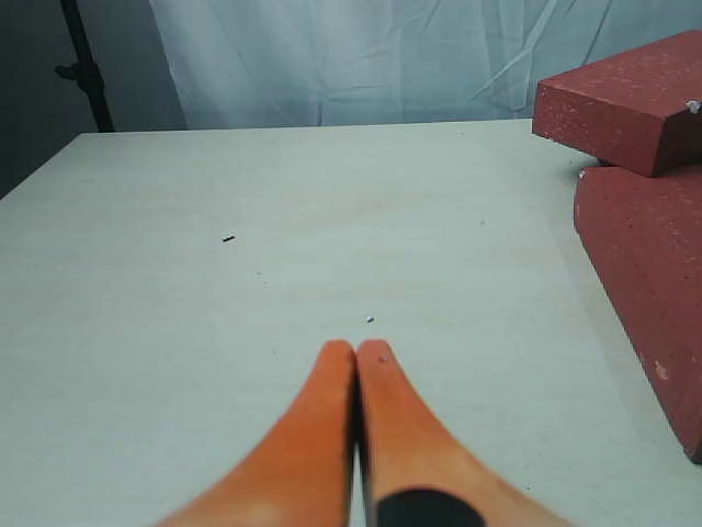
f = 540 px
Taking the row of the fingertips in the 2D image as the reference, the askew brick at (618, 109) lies above it.
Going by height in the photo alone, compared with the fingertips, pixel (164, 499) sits lower.
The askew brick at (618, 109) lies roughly 39.8 centimetres from the fingertips.
